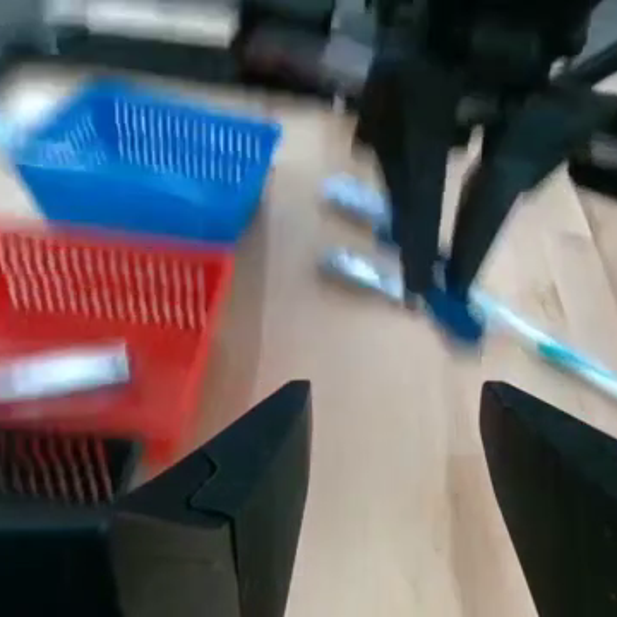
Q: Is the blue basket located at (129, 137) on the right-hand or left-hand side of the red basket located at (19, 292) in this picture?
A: right
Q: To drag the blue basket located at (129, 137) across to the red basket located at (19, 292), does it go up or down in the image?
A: down
